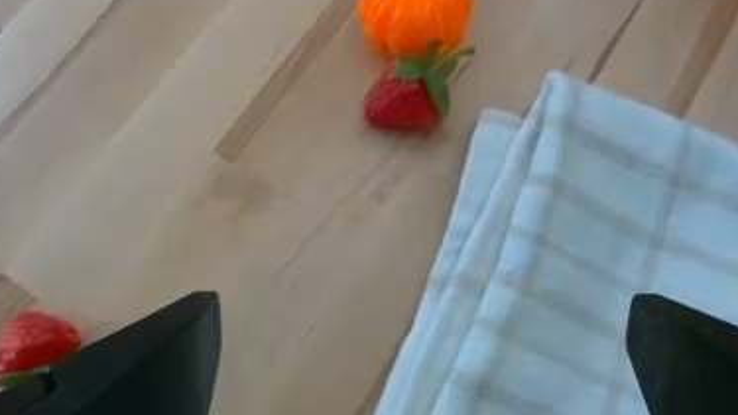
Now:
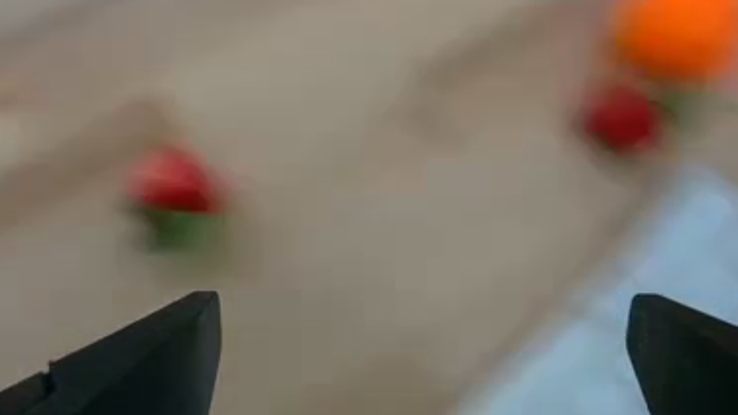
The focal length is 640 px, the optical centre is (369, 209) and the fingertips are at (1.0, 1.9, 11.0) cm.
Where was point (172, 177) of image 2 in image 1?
[28, 337]
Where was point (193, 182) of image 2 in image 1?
[50, 332]
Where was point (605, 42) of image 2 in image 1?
[365, 49]
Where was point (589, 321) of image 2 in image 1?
[448, 287]
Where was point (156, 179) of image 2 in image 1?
[19, 346]
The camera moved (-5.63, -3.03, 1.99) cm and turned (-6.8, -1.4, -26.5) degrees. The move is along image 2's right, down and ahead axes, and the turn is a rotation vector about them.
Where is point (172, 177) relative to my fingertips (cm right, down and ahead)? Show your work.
Match in image 1: (28, 337)
Lens distortion: small
Without the rotation = (28, 337) rotated by (6.8, 1.4, 26.5) degrees = (44, 102)
Shift in x = 44 - 172 = -128 px
Pixels from centre = 44 - 369 = -325 px
Depth = (focal length · move right - pixels from centre · move ahead) / shift = (640 · (-5.63) - (-325) · 1.99) / (-128) = (-3603.2 - (-646.75)) / (-128) = -2956.45 / (-128) = 23.1 cm
Right of the camera = (x - centre x) · depth / focal length = (172 - 369) · 23.1 / 640 = -7.1 cm
Down from the camera = (y - centre y) · depth / focal length = (177 - 209) · 23.1 / 640 = -1.2 cm
From the fingertips = (right, down, depth) - fingertips = (-7.1, -1.2, 23.1) - (1.0, 1.9, 11.0) = (-8.1, -3.1, 12.1) cm
Would closing now pinch that exact spot? no
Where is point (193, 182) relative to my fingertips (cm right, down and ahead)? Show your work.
Match in image 1: (50, 332)
Lens distortion: small
Without the rotation = (50, 332) rotated by (6.8, 1.4, 26.5) degrees = (66, 108)
Shift in x = 66 - 193 = -127 px
Pixels from centre = 66 - 369 = -303 px
Depth = (focal length · move right - pixels from centre · move ahead) / shift = (640 · (-5.63) - (-303) · 1.99) / (-127) = (-3603.2 - (-602.97)) / (-127) = -3000.23 / (-127) = 23.6 cm
Right of the camera = (x - centre x) · depth / focal length = (193 - 369) · 23.6 / 640 = -6.5 cm
Down from the camera = (y - centre y) · depth / focal length = (182 - 209) · 23.6 / 640 = -1.0 cm
From the fingertips = (right, down, depth) - fingertips = (-6.5, -1.0, 23.6) - (1.0, 1.9, 11.0) = (-7.5, -2.9, 12.6) cm
Would closing now pinch that exact spot? no
